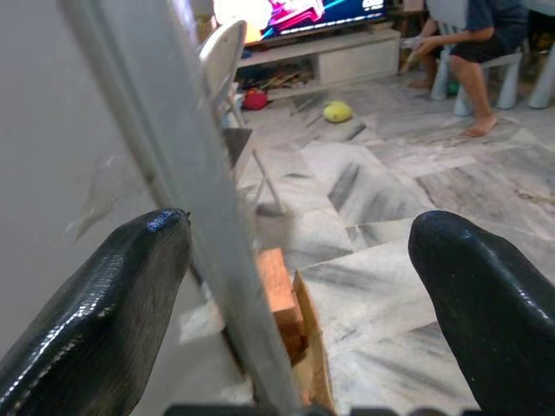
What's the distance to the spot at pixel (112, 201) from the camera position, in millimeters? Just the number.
188
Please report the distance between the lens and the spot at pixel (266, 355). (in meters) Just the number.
0.327
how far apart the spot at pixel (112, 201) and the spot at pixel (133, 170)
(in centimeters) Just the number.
2.1
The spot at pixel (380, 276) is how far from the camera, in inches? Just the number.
44.0
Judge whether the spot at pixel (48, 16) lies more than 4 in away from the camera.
yes
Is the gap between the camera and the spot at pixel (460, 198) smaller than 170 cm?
yes
